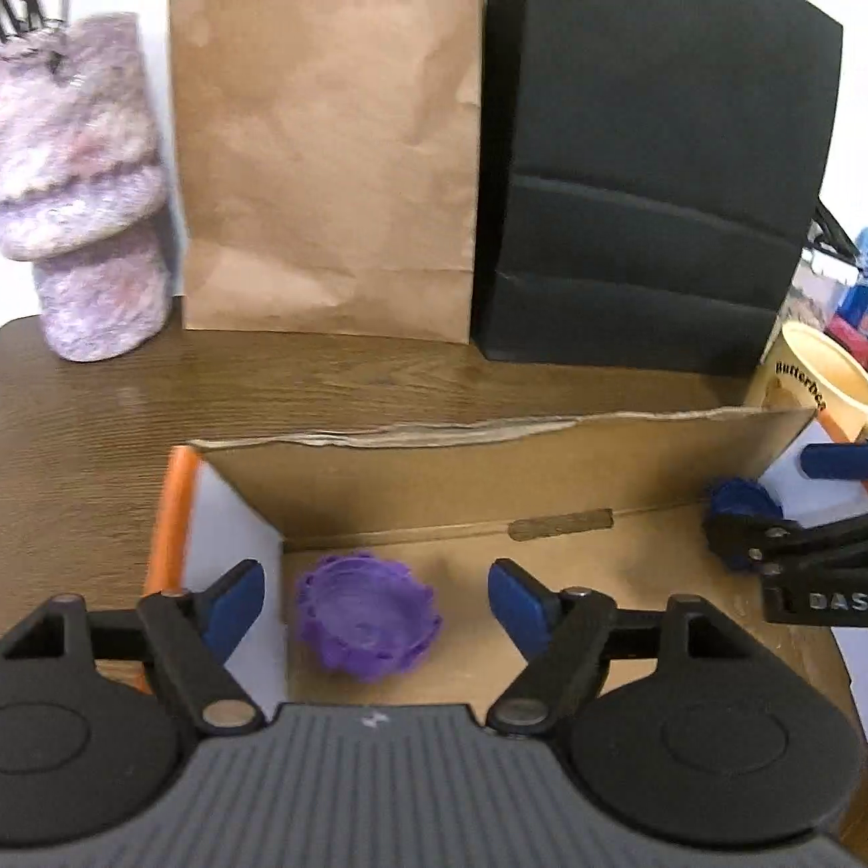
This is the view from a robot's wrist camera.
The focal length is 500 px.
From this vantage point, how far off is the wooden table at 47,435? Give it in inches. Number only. 10.4
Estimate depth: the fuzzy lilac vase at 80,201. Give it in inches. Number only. 9.0
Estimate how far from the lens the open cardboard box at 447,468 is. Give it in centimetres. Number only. 19.5
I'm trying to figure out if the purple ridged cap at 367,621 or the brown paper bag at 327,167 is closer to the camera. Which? purple ridged cap
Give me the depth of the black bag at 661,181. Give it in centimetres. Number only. 23.7
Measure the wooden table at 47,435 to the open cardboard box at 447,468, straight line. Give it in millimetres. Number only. 247
